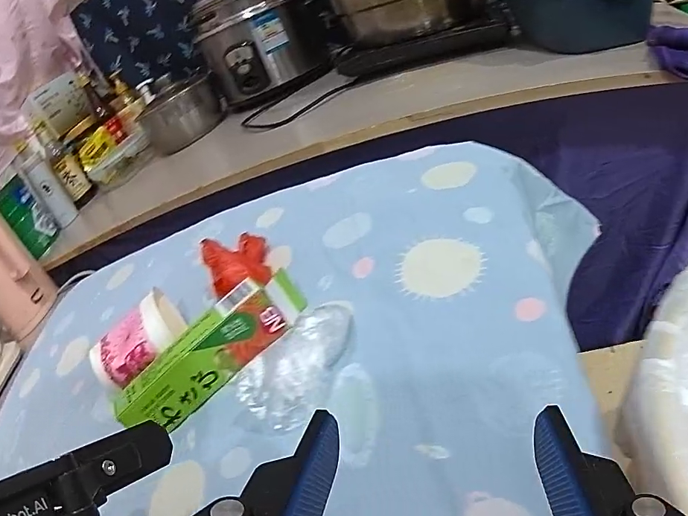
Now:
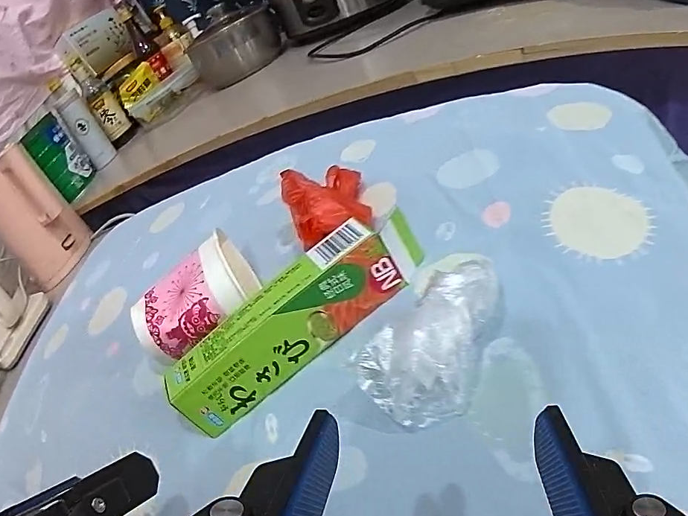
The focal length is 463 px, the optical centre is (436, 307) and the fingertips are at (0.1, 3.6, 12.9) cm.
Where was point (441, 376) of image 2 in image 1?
[299, 391]
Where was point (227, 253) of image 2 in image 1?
[161, 306]
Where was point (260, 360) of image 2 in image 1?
[182, 386]
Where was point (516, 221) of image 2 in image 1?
[376, 272]
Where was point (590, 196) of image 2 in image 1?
[437, 246]
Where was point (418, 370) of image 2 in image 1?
[283, 388]
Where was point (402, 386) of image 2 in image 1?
[272, 399]
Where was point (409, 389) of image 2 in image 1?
[278, 401]
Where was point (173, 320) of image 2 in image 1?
[121, 358]
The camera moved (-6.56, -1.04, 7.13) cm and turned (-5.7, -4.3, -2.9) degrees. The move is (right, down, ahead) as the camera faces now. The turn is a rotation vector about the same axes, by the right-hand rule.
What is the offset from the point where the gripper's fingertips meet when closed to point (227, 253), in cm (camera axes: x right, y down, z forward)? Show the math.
Match in image 1: (161, 306)
Lens distortion: too large to triangulate
Depth by eye ~ 27.4 cm
Right of the camera ~ -13.4 cm
Down from the camera ~ -3.5 cm
From the fingertips = (right, down, depth) - fingertips = (-13.4, -3.5, 27.4) - (0.1, 3.6, 12.9) = (-13.5, -7.1, 14.5) cm
If I closed now, would that point be between the fingertips? no
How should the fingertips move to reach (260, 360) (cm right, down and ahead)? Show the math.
Match in image 1: (182, 386)
Lens distortion: too large to triangulate
Depth by eye ~ 23.5 cm
Right of the camera ~ -9.5 cm
Down from the camera ~ 2.8 cm
From the fingertips = (right, down, depth) - fingertips = (-9.5, 2.8, 23.5) - (0.1, 3.6, 12.9) = (-9.6, -0.8, 10.6) cm
If I closed now, would that point be between the fingertips? no
